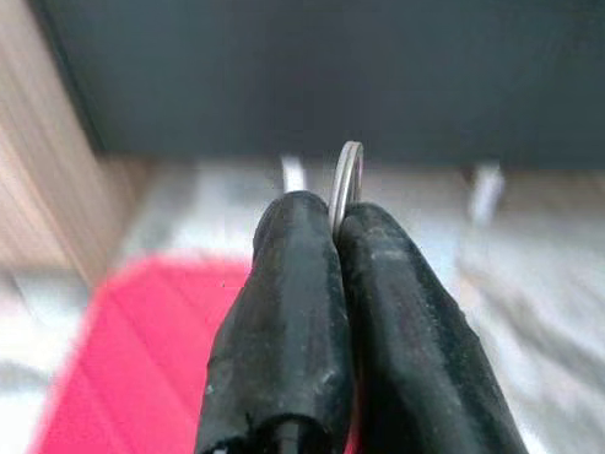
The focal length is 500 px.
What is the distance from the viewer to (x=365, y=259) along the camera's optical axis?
0.071m

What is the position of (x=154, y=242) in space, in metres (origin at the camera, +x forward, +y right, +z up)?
(1.080, -0.325, -0.033)

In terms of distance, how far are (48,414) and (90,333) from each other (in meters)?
0.071

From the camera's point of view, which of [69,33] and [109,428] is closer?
[109,428]

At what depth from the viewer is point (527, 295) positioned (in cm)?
95.7

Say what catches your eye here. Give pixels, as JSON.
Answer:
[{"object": "thin metal ring", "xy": [349, 173]}]

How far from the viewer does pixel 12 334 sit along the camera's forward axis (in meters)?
0.932

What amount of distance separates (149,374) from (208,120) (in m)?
0.565

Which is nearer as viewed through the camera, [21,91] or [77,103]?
[21,91]

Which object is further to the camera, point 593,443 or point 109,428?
point 593,443

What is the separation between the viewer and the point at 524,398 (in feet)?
2.716

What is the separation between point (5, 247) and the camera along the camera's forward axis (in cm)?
88.9

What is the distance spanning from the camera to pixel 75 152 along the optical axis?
869 millimetres

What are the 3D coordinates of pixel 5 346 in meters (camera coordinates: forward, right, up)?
(0.915, -0.551, -0.222)

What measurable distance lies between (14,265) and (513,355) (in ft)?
3.067

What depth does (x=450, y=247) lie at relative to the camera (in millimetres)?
1043

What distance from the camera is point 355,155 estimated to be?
101 mm

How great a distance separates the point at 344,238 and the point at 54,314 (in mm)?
1017
